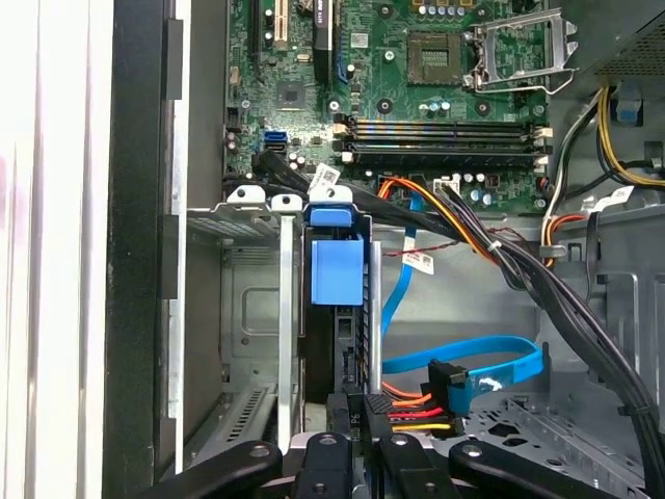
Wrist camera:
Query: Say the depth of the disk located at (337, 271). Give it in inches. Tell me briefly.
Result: 6.5 inches, roughly.
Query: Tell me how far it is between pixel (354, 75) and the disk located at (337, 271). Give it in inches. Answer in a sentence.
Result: I get 8.1 inches.
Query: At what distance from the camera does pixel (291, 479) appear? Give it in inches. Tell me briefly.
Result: Roughly 4.0 inches from the viewpoint.
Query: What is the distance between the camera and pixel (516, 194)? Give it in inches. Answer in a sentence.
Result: I'd say 12.3 inches.
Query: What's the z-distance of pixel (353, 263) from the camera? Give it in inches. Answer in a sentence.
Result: I'd estimate 6.6 inches.
